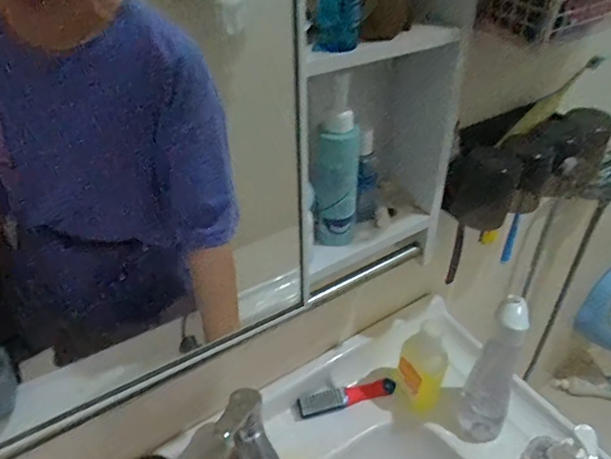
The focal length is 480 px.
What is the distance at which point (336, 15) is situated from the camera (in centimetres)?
37.2

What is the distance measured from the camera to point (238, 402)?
0.579m

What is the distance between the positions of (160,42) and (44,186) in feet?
0.990

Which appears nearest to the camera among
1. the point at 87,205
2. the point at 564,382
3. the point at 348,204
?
the point at 348,204

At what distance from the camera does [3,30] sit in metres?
0.678

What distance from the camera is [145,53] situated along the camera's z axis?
678 millimetres

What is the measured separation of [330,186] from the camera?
1.562 ft

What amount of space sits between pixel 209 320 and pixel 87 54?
429 millimetres

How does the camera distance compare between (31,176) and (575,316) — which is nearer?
(31,176)

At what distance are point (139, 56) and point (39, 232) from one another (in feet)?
1.105

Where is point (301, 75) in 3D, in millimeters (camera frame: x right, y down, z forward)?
(-3, -106, 329)

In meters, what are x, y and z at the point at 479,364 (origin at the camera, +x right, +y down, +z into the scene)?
(0.261, 0.201, 0.714)

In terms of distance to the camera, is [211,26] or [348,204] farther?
[211,26]

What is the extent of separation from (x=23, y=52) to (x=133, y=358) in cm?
48.1

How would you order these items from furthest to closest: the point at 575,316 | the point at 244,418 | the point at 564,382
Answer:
the point at 564,382
the point at 575,316
the point at 244,418

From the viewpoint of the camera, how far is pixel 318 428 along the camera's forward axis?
2.291ft

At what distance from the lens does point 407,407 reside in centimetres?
72.1

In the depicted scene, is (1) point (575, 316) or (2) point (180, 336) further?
(1) point (575, 316)

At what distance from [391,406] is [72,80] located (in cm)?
68.1

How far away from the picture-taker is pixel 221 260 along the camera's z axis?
727 millimetres

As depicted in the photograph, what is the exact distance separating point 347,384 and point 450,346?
0.190m

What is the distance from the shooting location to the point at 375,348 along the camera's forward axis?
758 mm

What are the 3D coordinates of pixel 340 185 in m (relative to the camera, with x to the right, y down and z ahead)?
(0.035, -0.044, 0.477)
